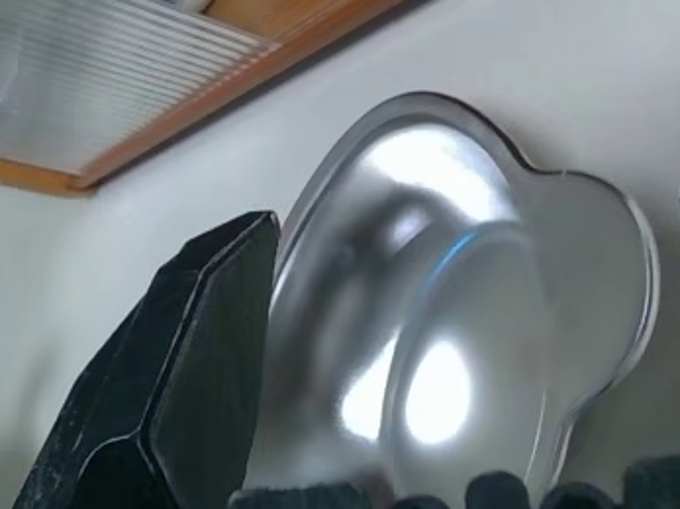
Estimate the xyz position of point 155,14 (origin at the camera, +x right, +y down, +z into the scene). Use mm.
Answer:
(-65, -85, 270)

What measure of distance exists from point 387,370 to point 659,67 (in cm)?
11.1

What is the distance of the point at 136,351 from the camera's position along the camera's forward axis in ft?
0.256

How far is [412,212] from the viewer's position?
214mm

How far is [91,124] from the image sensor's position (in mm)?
381

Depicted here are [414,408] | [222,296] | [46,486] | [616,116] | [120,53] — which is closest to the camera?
[46,486]

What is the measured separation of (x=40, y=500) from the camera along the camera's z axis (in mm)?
67

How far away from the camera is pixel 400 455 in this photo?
21.4cm

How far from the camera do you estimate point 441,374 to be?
209 millimetres

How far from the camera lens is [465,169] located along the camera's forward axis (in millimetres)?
198

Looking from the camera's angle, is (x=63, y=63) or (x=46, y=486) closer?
(x=46, y=486)

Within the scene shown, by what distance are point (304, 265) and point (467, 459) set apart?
0.073 metres

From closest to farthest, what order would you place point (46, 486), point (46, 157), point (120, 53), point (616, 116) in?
point (46, 486), point (616, 116), point (120, 53), point (46, 157)

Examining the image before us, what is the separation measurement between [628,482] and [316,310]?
0.172 metres

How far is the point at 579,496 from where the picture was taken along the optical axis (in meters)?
0.063

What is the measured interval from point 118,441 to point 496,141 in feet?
0.433

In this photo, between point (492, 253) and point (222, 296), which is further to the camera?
point (492, 253)

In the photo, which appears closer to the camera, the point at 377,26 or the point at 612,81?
the point at 612,81

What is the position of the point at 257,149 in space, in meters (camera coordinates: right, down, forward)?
(-0.033, -0.043, 0.315)

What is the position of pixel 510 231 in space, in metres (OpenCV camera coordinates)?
(0.043, -0.006, 0.194)

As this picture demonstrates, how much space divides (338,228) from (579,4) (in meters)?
0.091

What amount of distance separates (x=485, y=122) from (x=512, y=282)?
4.1 cm

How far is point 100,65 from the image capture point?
1.028 ft
